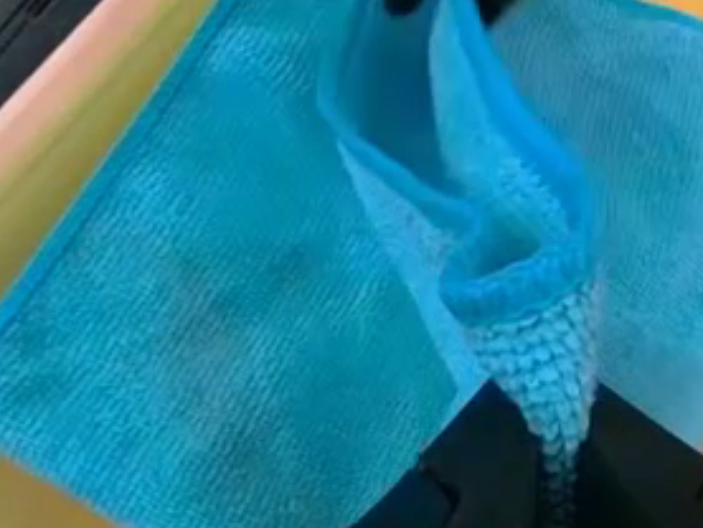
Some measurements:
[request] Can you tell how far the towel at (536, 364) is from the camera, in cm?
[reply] around 8.4 cm
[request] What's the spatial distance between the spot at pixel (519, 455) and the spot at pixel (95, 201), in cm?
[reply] around 14.7 cm
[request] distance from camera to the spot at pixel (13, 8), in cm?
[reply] around 63.0 cm
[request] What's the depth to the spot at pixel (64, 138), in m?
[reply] around 0.204 m
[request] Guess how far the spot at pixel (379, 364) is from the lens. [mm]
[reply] around 204 mm
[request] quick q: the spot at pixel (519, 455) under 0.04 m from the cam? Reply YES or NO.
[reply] NO
